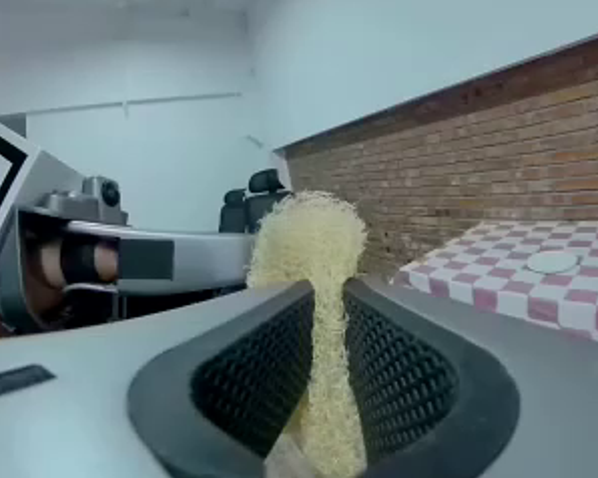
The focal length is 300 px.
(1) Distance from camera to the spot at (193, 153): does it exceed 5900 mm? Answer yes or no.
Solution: No
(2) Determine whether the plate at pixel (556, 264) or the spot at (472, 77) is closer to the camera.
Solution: The plate at pixel (556, 264)
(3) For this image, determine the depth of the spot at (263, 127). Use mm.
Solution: 3307 mm
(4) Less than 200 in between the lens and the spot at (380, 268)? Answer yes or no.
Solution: Yes
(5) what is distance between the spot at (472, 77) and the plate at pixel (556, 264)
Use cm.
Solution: 81.0 cm
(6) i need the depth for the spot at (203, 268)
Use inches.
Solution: 6.1 in
